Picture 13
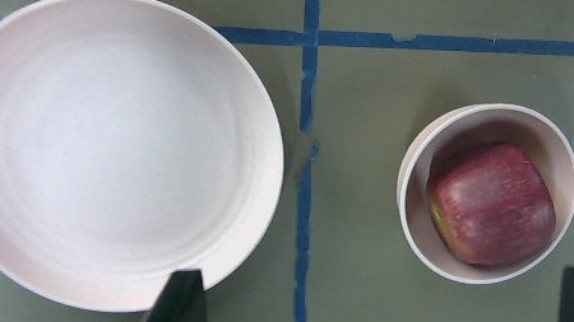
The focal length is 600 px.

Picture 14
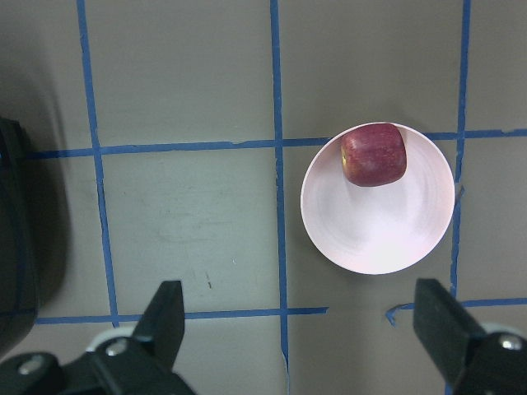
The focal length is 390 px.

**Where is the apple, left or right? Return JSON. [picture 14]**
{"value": "right"}

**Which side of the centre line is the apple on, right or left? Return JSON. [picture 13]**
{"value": "right"}

